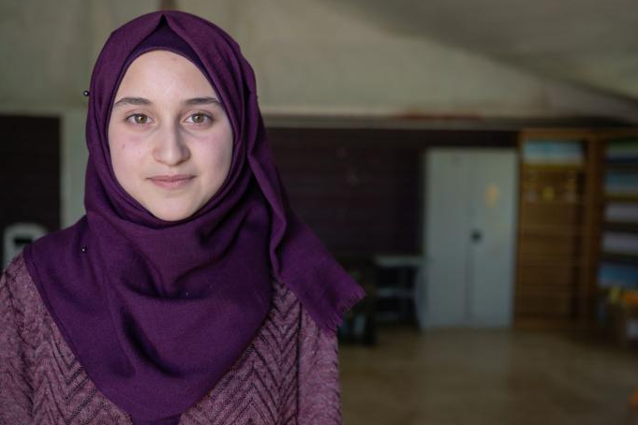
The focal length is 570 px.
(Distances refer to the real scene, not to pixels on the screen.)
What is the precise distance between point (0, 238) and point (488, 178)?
18.0 feet

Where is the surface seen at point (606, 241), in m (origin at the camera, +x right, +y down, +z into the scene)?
(3.08, 0.32, 6.21)

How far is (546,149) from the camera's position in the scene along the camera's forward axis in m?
6.41

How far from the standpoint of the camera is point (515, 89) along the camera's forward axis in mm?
6309

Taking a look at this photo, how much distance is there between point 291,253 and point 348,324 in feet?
15.5

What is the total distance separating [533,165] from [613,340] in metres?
2.01

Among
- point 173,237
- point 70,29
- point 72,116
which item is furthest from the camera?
point 72,116

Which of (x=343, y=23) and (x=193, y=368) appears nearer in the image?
(x=193, y=368)

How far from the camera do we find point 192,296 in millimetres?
1007

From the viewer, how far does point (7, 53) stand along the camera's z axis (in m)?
5.30

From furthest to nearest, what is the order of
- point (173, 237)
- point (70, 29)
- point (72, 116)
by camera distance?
point (72, 116), point (70, 29), point (173, 237)

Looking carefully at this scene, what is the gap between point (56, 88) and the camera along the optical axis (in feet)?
18.5

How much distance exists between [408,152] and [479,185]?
943 mm

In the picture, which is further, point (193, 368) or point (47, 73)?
point (47, 73)

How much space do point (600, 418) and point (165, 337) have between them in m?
3.77

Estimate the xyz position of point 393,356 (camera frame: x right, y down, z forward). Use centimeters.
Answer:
(68, 134, 526)

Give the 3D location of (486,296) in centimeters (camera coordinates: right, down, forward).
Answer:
(184, 92, 630)

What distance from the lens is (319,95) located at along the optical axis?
6.09 metres

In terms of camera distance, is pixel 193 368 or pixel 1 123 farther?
pixel 1 123

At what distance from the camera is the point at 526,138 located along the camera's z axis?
6295 millimetres

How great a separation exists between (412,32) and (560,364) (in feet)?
11.4

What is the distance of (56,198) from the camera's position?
635 cm

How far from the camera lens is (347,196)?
6.72 m
